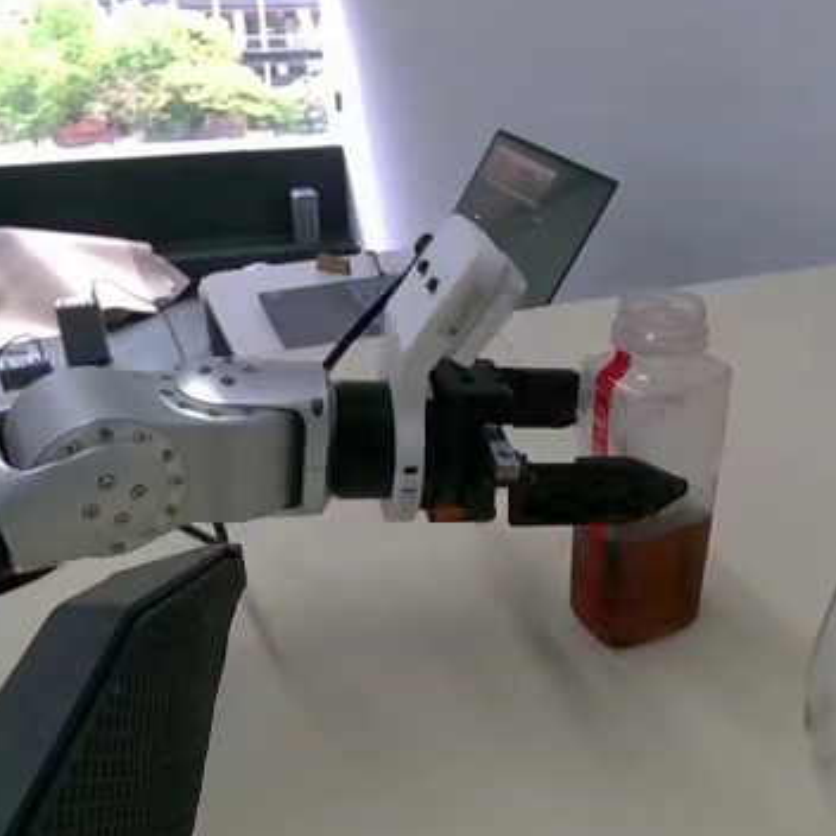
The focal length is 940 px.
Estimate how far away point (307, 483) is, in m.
0.34
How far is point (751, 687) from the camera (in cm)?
38.7
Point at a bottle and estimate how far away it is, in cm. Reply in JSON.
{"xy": [651, 395], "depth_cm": 35.4}
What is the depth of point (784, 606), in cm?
43.0
